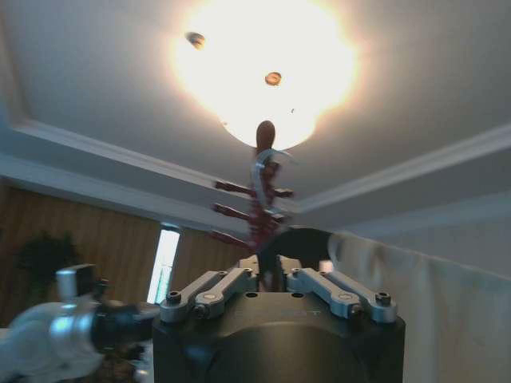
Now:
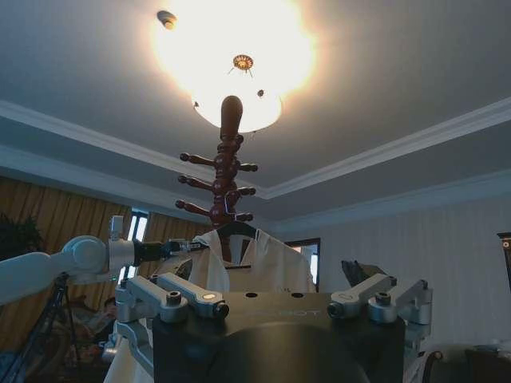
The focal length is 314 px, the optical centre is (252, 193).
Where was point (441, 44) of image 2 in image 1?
[490, 48]
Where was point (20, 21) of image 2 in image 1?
[59, 50]
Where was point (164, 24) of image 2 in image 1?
[193, 44]
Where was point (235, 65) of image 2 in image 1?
[267, 81]
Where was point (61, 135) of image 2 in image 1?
[96, 154]
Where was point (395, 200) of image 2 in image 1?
[435, 213]
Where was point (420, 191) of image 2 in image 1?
[463, 203]
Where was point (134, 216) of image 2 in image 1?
[164, 230]
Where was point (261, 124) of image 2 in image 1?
[293, 140]
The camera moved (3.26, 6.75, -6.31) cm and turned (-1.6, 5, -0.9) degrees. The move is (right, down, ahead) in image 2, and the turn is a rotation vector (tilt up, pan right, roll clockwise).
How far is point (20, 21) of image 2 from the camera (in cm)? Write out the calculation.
In image 1: (59, 50)
Lens distortion: small
With the camera's turn undone = (59, 50) rotated by (1.6, -5, 0.9) degrees = (18, 27)
Parallax in y = 27 - 21 = 6 px, too small to triangulate
Estimated depth: about 199.5 cm
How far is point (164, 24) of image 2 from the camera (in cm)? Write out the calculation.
In image 1: (193, 44)
Lens distortion: small
With the camera's turn undone = (193, 44) rotated by (1.6, -5, 0.9) degrees = (166, 29)
Parallax in y = 29 - 24 = 5 px, too small to triangulate
Estimated depth: about 189.6 cm
